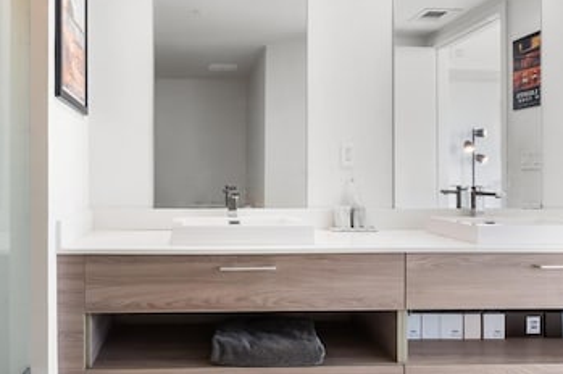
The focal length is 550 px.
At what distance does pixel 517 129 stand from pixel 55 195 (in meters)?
2.14

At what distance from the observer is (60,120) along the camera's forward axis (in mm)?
1854

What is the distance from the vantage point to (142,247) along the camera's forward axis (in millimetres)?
1898

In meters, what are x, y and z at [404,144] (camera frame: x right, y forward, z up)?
(0.57, 2.70, 0.21)

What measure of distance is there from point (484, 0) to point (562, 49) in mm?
442

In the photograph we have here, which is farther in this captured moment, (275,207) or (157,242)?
(275,207)

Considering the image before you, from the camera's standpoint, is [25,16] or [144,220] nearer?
[25,16]

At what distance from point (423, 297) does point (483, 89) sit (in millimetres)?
1154

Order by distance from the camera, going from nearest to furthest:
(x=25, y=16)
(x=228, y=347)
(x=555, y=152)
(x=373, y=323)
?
1. (x=25, y=16)
2. (x=228, y=347)
3. (x=373, y=323)
4. (x=555, y=152)

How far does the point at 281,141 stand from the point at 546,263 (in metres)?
1.14

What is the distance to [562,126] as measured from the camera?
282 centimetres

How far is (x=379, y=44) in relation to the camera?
2.67m

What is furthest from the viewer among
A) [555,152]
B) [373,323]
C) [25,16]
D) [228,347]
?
[555,152]

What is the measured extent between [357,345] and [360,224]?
55 centimetres

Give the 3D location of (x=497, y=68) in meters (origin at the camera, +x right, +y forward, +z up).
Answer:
(1.00, 2.74, 0.56)

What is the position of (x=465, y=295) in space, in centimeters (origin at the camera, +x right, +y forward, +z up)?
(65, 212, -39)

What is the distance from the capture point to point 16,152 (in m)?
1.62

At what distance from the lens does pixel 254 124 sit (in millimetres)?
2511

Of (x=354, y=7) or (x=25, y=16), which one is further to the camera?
(x=354, y=7)

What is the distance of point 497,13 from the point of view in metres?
2.75

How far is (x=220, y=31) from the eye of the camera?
2.47 meters

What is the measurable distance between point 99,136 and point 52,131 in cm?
69

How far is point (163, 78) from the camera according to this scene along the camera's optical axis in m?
2.46
